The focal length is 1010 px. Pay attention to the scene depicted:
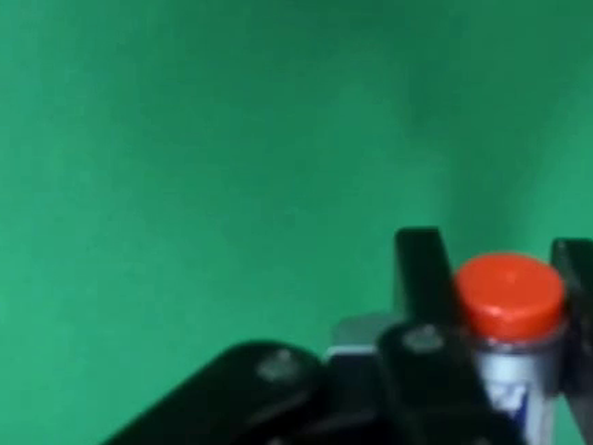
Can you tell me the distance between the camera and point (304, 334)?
22.5 cm

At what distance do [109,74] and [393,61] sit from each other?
56mm

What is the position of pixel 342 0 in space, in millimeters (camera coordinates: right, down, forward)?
(9, -43, 195)

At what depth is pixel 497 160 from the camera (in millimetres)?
217

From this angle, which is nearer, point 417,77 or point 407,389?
point 407,389

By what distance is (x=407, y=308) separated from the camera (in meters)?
0.147

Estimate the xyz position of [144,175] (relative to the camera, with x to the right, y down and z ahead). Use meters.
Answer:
(-0.030, -0.010, 0.201)

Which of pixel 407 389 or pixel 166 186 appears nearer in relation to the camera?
pixel 407 389

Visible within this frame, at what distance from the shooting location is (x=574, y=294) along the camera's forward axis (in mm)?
151

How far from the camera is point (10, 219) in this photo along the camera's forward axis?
199 millimetres

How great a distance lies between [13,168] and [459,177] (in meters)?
0.092

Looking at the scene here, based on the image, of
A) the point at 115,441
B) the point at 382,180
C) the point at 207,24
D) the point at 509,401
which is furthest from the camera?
the point at 382,180

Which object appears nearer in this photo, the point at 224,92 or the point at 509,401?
the point at 509,401

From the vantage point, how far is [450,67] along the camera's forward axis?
20.6 cm

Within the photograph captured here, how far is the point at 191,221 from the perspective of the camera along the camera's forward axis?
208mm

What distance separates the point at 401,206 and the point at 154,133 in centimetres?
5.6

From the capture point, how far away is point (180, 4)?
189 mm

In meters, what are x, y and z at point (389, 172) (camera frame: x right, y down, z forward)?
(0.020, -0.011, 0.213)

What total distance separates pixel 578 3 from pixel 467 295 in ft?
0.285

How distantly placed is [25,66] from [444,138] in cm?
8.6

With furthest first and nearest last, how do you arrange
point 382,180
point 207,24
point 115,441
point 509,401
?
1. point 382,180
2. point 207,24
3. point 509,401
4. point 115,441

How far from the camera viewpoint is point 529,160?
0.717ft

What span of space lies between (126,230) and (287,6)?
0.056 metres
